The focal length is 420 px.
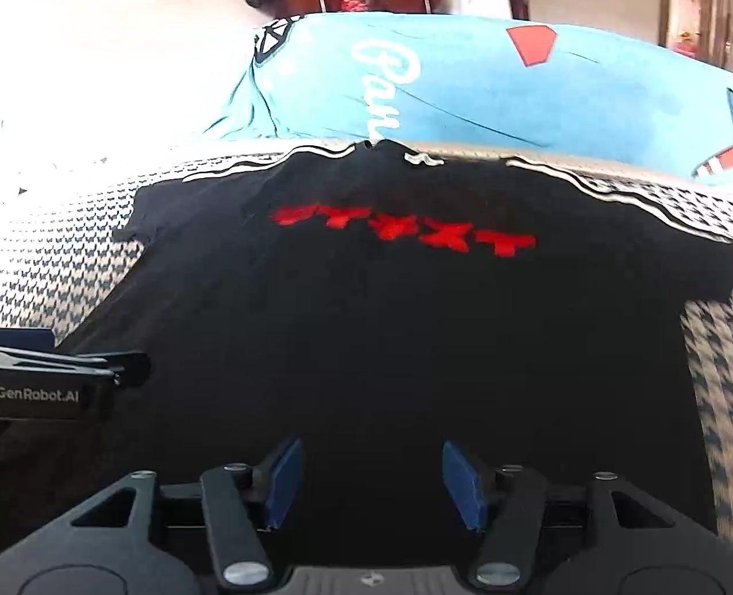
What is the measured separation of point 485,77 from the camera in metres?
0.439

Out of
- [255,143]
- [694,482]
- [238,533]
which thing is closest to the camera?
[238,533]

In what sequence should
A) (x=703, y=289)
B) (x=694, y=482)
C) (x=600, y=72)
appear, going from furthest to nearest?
(x=600, y=72) > (x=703, y=289) > (x=694, y=482)

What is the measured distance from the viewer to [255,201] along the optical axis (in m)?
0.390

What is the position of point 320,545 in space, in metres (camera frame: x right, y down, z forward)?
(-0.020, 0.102, 0.156)

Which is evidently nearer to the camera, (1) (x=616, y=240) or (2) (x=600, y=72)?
(1) (x=616, y=240)

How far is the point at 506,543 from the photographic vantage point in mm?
59

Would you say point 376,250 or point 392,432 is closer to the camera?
point 392,432

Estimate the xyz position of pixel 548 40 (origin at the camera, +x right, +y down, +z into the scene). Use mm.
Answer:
(209, -309, 405)

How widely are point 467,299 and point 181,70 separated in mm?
546

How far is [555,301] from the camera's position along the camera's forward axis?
0.255m

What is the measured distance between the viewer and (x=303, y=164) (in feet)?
1.427

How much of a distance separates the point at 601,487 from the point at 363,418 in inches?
5.62

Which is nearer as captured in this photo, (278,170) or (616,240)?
(616,240)

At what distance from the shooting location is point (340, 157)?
439mm

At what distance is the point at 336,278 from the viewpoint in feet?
0.957

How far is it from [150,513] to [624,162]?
0.537 m

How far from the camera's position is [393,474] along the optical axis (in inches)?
7.04

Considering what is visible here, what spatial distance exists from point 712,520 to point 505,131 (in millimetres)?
439

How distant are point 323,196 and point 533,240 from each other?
186 mm

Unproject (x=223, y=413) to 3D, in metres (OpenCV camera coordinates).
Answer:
(-0.076, 0.060, 0.213)

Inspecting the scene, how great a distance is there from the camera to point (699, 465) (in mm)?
152

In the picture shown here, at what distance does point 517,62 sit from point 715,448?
43.8 centimetres
